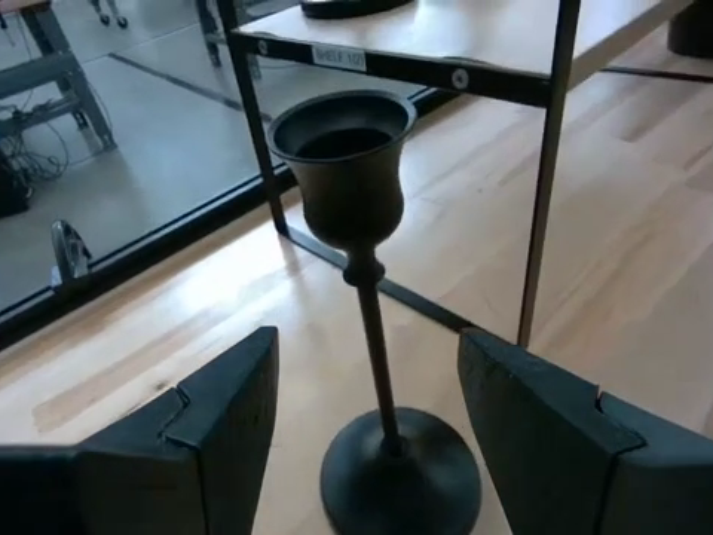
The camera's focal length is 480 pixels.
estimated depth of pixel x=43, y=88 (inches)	104
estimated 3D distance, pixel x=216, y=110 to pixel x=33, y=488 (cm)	313
